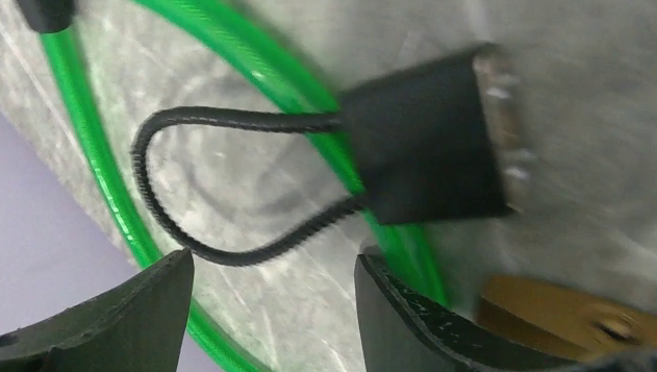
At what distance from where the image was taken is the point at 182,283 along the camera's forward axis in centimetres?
13.1

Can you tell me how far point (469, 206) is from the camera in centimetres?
9.5

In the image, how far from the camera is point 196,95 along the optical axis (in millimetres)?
159

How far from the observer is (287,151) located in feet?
0.481

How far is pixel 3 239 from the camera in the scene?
0.950 ft

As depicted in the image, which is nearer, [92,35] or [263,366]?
[92,35]

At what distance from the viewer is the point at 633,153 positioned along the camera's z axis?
0.298 ft

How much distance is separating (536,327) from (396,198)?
4.3cm

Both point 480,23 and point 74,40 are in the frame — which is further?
point 74,40

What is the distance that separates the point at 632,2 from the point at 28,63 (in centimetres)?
25.7

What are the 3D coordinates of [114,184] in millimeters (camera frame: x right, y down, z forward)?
(-113, -1, 229)

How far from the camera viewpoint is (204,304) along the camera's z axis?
0.827ft

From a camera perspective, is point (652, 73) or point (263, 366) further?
point (263, 366)

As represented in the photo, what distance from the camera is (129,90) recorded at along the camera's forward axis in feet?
0.601

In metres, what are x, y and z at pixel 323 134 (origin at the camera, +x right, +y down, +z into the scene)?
(-0.002, -0.013, 0.121)

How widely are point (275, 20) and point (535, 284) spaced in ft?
0.314

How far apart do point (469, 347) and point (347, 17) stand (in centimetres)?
7.8

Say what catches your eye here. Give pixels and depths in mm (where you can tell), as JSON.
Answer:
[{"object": "black tag", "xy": [429, 148], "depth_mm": 93}, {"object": "cable", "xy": [218, 347]}]
